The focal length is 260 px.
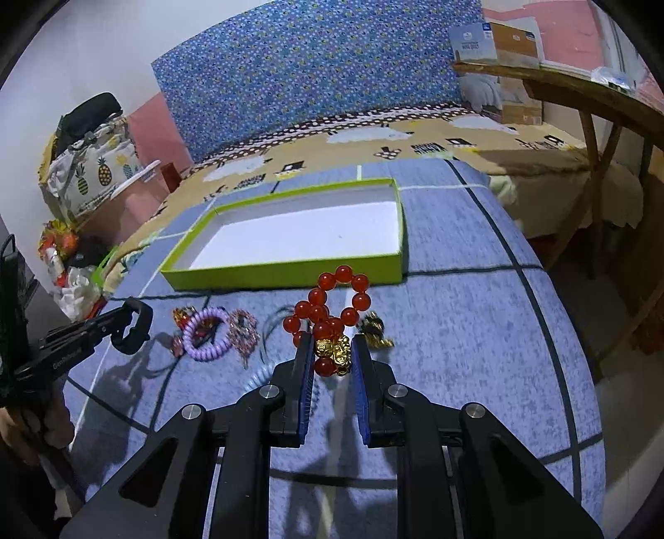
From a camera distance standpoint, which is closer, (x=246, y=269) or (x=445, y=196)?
(x=246, y=269)

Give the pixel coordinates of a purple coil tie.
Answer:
(206, 336)

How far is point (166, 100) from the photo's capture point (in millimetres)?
1032

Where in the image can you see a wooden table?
(581, 95)

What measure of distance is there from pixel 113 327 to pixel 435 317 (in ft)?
0.899

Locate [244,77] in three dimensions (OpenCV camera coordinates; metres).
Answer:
(-0.469, -1.097, 1.013)

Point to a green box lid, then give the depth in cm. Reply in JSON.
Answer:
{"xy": [290, 277], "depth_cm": 22.7}

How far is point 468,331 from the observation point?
0.162 m

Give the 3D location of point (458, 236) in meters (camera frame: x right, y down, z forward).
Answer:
(0.130, -0.043, 0.235)

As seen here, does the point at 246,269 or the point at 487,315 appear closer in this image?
the point at 487,315

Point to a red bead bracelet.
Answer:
[332, 307]

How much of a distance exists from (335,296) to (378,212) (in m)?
0.134

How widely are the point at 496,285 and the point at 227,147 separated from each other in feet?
5.139

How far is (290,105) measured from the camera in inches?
45.47

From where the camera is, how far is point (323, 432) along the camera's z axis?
0.136 meters

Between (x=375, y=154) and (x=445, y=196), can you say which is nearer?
(x=445, y=196)

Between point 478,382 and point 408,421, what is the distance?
10.7 cm

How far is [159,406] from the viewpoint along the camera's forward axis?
164 millimetres

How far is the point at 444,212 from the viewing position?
268mm

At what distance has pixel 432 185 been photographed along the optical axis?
0.321 metres

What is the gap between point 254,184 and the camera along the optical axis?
2.282ft
